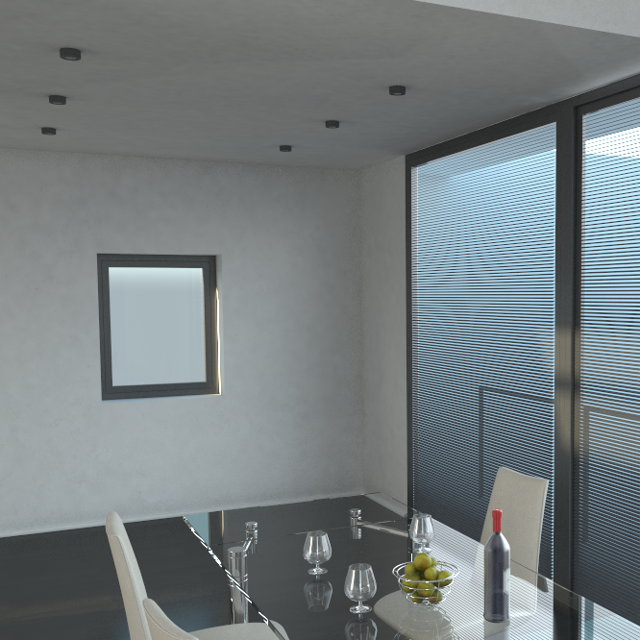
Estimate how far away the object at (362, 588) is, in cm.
258.6
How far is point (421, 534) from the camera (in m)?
3.12
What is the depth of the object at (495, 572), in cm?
249.7
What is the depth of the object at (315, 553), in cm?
294.2
